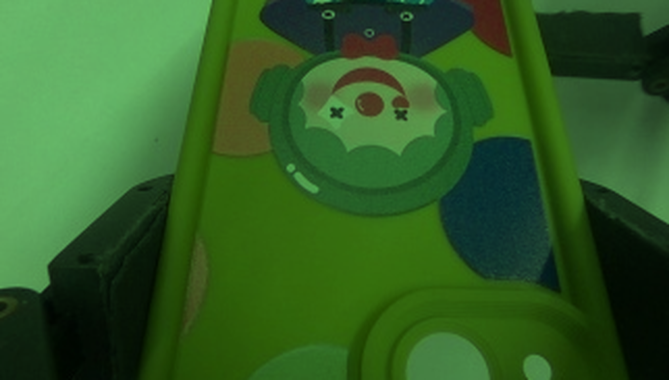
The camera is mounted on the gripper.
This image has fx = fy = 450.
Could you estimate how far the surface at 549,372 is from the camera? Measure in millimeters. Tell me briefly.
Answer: 65 millimeters from the camera.
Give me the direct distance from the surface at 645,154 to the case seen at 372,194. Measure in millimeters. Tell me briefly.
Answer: Roughly 165 millimeters.
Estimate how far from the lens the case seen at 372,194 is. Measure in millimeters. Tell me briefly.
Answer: 77 millimeters, roughly.
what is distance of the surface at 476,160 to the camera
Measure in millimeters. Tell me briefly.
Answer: Maybe 80 millimeters.
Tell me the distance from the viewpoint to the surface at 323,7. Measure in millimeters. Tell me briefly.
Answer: About 95 millimeters from the camera.
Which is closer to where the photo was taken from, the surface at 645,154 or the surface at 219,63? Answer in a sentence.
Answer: It looks like the surface at 219,63 is nearer.
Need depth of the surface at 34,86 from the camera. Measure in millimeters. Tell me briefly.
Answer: 177 millimeters.
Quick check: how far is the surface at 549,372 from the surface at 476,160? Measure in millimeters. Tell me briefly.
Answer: About 35 millimeters apart.
